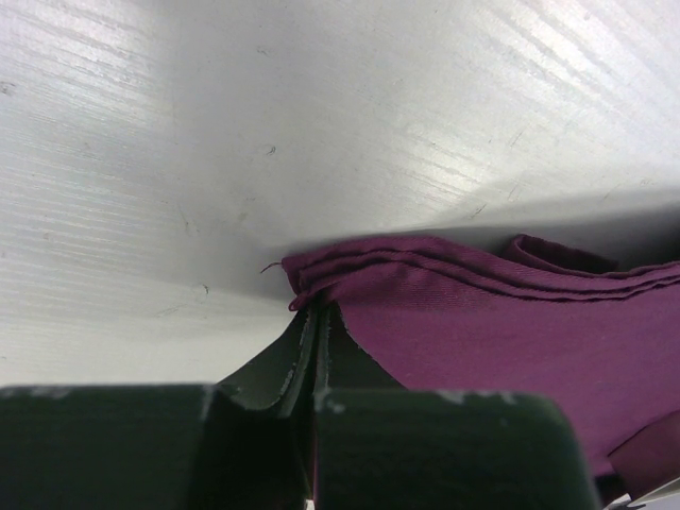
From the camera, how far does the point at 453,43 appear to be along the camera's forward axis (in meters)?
0.09

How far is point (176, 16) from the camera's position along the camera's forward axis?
79mm

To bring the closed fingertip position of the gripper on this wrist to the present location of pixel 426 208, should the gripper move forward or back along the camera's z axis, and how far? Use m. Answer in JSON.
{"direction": "back", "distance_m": 0.021}

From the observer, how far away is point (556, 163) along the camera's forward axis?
126 millimetres

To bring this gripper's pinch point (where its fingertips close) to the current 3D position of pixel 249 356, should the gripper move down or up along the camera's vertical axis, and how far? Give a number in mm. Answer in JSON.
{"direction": "down", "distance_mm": 23}

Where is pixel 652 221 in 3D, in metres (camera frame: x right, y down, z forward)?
(0.120, -0.014, 0.158)

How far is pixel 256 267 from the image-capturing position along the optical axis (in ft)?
0.43

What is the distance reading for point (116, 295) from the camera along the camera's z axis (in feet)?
0.42

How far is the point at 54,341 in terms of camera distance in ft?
0.45

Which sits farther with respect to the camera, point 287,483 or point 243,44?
point 243,44

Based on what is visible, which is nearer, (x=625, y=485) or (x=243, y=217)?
(x=243, y=217)

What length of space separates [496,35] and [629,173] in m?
0.08

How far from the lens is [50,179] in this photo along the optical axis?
97mm

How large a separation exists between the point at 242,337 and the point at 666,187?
0.531 ft

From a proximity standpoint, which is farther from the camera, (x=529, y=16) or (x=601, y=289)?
(x=601, y=289)

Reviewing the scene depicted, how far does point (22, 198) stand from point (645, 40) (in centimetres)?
15.8

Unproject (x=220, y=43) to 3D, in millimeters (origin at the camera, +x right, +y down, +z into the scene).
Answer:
(-24, -43, 84)

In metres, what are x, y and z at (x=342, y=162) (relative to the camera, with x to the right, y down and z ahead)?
(0.001, -0.025, 0.110)

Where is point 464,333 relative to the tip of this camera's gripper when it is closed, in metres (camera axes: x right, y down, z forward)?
(0.057, 0.014, 0.023)

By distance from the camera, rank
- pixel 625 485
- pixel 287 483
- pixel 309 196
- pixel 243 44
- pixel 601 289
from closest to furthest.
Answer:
pixel 287 483
pixel 243 44
pixel 309 196
pixel 601 289
pixel 625 485

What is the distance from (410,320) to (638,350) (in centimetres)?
16.0

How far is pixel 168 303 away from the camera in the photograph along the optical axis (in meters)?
0.14

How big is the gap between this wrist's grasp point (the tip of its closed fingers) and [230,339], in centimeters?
4.0

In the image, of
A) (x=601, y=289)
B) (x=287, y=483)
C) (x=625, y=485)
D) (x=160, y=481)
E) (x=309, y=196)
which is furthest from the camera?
(x=625, y=485)

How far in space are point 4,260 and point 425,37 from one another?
0.12 meters

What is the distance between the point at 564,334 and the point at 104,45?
8.02 inches

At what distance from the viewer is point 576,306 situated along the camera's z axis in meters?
0.17
